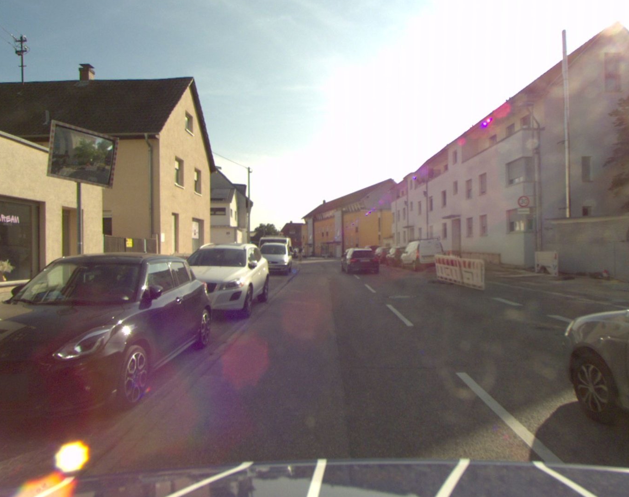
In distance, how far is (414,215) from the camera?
45.8 m

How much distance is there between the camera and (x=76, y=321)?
423cm

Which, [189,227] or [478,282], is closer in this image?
[478,282]

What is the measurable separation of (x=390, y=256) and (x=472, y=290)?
16218 millimetres

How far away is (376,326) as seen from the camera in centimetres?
901

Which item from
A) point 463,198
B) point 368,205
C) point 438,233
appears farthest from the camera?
point 368,205

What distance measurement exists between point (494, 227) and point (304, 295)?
16821 millimetres

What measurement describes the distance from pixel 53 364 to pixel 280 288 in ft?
44.0

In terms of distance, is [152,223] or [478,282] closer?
[478,282]

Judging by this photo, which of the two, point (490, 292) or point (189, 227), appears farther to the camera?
point (189, 227)

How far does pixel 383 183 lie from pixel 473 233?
139ft

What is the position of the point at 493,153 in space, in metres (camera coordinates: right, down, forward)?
(11.34, -5.98, 26.39)

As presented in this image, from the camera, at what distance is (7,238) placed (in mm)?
13049

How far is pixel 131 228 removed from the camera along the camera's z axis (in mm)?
18027

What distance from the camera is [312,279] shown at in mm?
22344

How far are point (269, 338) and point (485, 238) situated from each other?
23.6 m

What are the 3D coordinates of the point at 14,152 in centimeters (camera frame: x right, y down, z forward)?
(-691, -220, 986)

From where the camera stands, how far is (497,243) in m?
25.9

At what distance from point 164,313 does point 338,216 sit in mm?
74308

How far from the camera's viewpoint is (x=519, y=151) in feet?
76.1

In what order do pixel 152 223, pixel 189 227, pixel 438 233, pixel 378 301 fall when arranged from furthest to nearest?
pixel 438 233 → pixel 189 227 → pixel 152 223 → pixel 378 301

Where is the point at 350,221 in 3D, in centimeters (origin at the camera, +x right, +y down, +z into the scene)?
(629, -461, 7330)

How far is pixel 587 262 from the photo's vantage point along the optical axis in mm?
16936
